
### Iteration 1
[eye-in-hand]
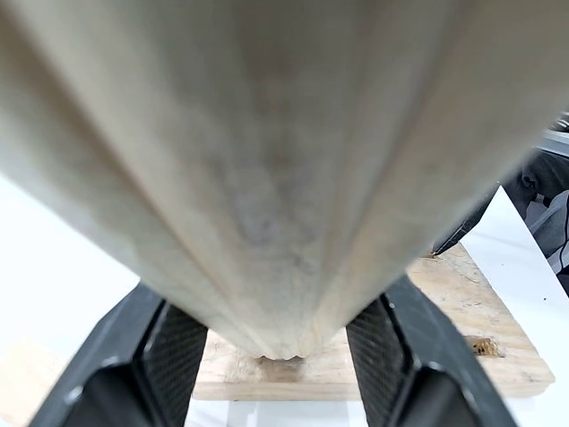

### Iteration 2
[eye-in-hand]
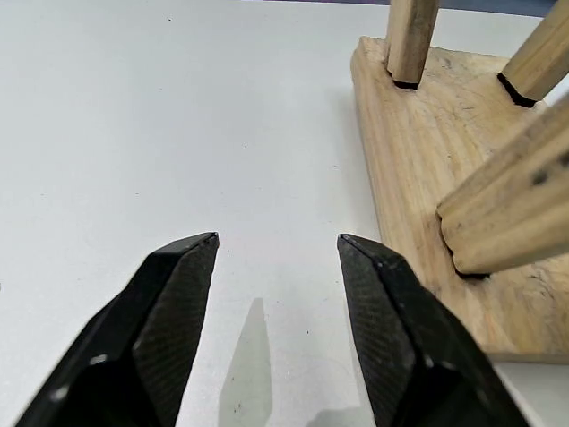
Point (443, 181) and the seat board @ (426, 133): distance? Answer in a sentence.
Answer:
Between point (443, 181) and the seat board @ (426, 133), the distance is 0.036 m.
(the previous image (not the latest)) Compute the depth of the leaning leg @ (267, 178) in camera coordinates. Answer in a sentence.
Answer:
From the lens, the leaning leg @ (267, 178) is about 0.035 m away.
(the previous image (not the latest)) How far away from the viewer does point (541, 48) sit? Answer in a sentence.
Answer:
The depth of point (541, 48) is 0.028 m.
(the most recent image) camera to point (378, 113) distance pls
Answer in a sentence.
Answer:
Seen from the camera, point (378, 113) lies at a depth of 0.171 m.
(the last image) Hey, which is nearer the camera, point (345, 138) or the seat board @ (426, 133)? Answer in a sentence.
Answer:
Between point (345, 138) and the seat board @ (426, 133), the lens is nearest to the seat board @ (426, 133).
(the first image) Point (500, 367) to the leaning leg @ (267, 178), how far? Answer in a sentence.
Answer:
The actual distance between point (500, 367) and the leaning leg @ (267, 178) is close to 0.186 m.
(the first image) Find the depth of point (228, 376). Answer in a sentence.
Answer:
In camera coordinates, point (228, 376) has a depth of 0.116 m.
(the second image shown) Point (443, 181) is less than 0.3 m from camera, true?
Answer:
Yes
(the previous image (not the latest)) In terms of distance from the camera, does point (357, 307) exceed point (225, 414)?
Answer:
No
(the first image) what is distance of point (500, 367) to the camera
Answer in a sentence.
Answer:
From where the picture was taken, point (500, 367) is about 0.144 m away.
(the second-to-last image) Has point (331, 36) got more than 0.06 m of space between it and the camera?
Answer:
No
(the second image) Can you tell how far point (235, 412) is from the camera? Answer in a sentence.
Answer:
Point (235, 412) is at a depth of 0.098 m.
